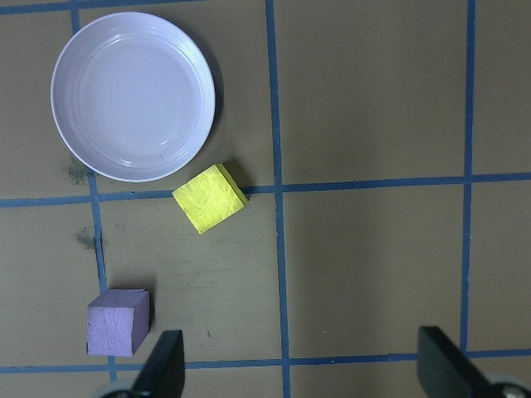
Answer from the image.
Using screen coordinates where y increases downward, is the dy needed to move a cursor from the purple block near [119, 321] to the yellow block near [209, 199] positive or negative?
negative
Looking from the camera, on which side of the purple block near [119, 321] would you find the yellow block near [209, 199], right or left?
right
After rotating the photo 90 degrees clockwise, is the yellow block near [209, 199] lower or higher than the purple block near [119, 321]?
lower
